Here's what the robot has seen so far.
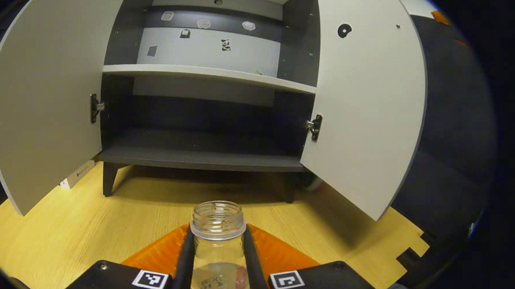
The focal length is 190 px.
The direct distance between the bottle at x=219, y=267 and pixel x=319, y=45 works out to 0.49 m.
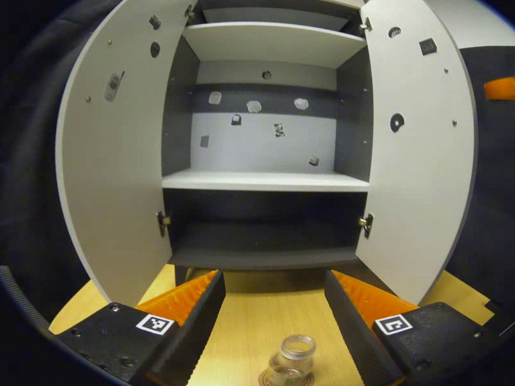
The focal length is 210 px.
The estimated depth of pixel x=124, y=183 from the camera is 0.26 m.
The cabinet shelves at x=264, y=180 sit 0.43 m from the camera.
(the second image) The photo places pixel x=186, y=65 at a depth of 0.46 m.
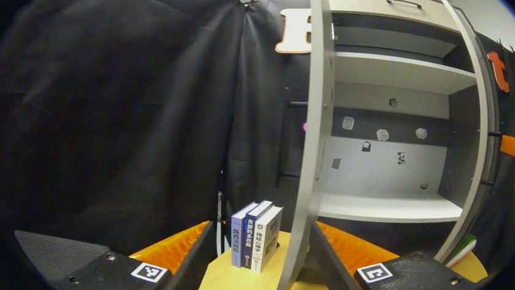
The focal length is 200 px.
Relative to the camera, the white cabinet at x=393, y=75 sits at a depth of 0.46 m.
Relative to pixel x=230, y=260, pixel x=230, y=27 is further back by 0.16 m.
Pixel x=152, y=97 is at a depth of 0.49 m.
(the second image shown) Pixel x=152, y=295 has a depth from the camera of 0.43 m.
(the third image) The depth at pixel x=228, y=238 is 0.84 m.
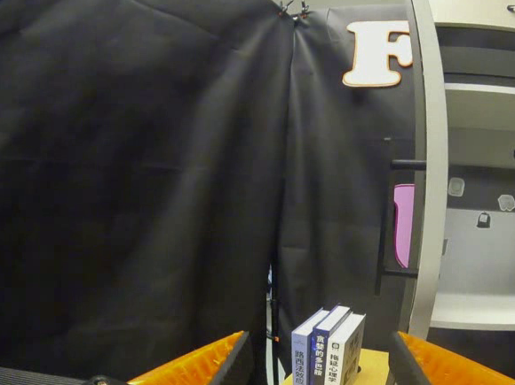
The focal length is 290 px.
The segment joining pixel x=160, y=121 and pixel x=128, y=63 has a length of 0.15 m.
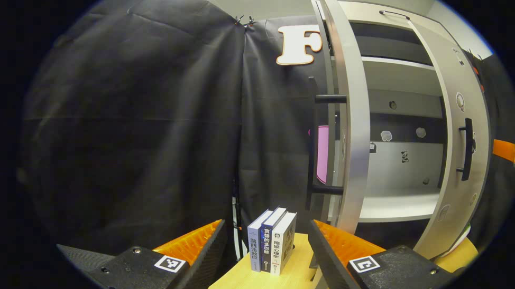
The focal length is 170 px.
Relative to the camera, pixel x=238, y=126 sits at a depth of 0.73 m.
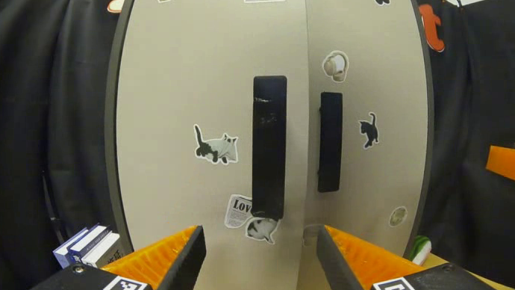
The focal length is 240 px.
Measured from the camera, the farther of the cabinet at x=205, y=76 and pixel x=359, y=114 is pixel x=359, y=114.
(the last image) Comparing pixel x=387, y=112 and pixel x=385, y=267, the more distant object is pixel x=387, y=112.
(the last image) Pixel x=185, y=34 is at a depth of 0.24 m.
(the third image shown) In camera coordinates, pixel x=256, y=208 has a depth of 0.58 m.
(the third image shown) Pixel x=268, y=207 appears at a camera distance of 0.61 m.
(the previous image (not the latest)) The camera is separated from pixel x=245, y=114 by 0.75 m.
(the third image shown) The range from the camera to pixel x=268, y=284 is 0.47 m.
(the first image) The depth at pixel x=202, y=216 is 0.12 m.
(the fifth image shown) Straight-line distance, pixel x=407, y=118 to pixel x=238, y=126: 0.71 m.
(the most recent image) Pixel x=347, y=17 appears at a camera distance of 0.28 m.
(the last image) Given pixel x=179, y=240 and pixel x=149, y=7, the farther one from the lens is pixel x=149, y=7.
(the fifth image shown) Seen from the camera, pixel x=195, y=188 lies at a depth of 0.53 m.
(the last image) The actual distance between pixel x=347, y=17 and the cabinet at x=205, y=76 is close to 0.23 m.
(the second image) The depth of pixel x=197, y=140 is 0.63 m.
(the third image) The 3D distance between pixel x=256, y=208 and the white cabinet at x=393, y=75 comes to 0.64 m.
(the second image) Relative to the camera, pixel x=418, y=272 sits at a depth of 0.23 m.
